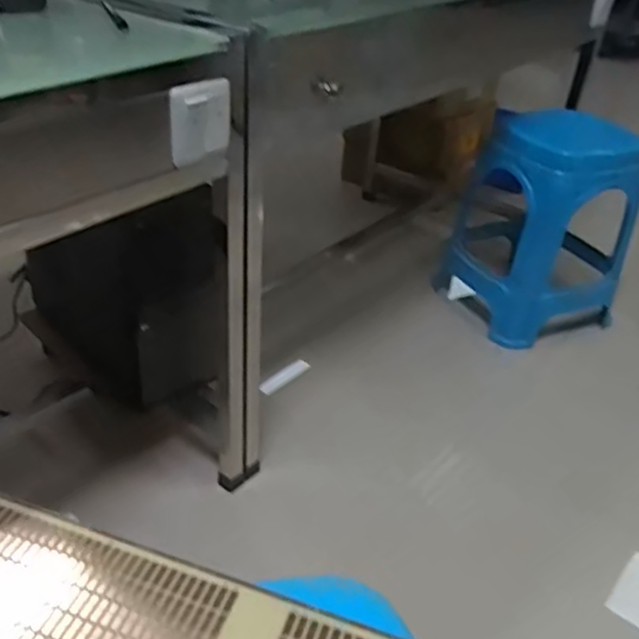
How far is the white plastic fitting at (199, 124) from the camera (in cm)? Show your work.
Opposite edges: (198, 81), (198, 162)
Actual size ~ 9.3 cm
Size in the image = 162 - 81 = 81 px
Focal length ~ 660 px
Distance = focal length * actual size / size in the image = 660 * 9.3 / 81 = 75.8 cm
